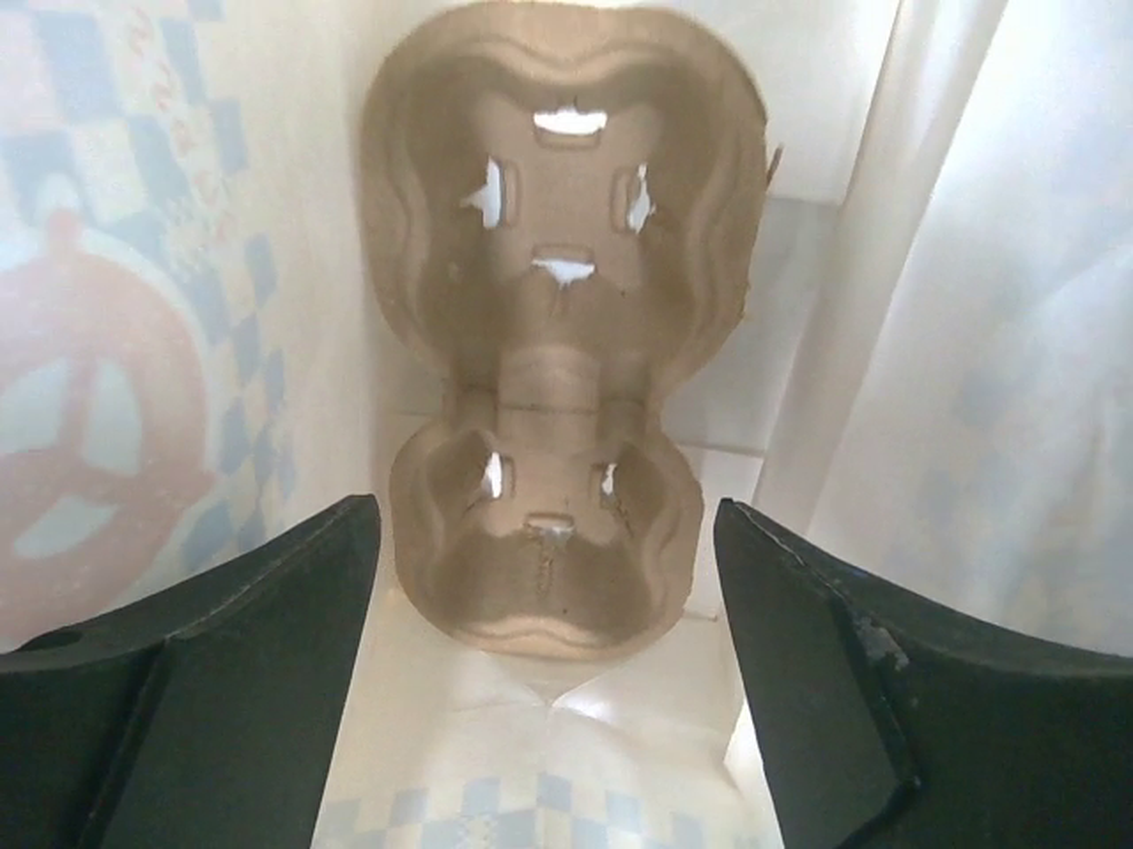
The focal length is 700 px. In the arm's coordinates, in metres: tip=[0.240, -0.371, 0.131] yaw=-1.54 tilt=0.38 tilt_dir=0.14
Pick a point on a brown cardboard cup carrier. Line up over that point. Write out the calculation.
Brown cardboard cup carrier: pixel (551, 354)
Where the gripper would land: (559, 379)
Error right in the image ≈ -0.003 m
Error up in the image ≈ 0.007 m
Image right, in the arm's axes = (cos(yaw), sin(yaw)) = (cos(-1.54), sin(-1.54)) = (0.031, -1.000)
Image up, in the arm's axes = (-sin(yaw), cos(yaw)) = (1.000, 0.031)
Move = error right · image right + error up · image up = -0.003 · (0.031, -1.000) + 0.007 · (1.000, 0.031) = (0.007, 0.003) m
New position = tip + move = (0.240, -0.371) + (0.007, 0.003) = (0.247, -0.368) m
Distance to move = √(0.007² + 0.003²) = 0.008 m
Already lined up (within 0.02 m)? 0.008 < 0.02, so yes
